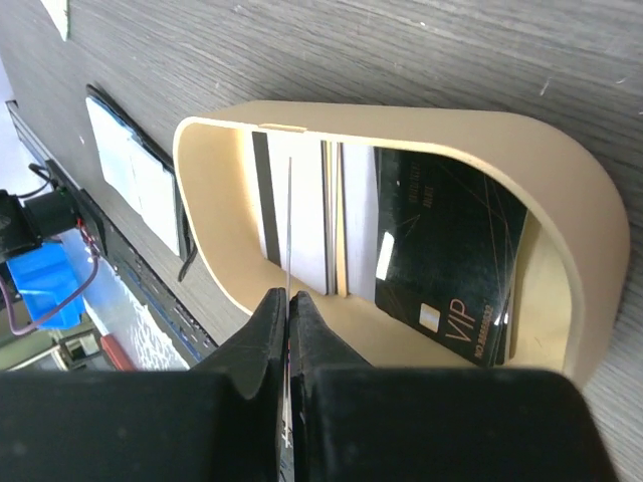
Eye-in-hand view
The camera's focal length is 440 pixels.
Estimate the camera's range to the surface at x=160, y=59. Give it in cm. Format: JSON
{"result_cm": 27.5}
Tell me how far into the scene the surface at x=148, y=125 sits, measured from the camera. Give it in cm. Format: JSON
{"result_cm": 33.0}
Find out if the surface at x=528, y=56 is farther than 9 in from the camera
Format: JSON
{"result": false}
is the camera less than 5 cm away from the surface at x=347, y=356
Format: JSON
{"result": false}
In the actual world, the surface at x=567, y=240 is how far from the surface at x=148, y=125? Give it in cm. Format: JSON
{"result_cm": 31.5}
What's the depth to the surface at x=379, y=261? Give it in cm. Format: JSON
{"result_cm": 18.3}
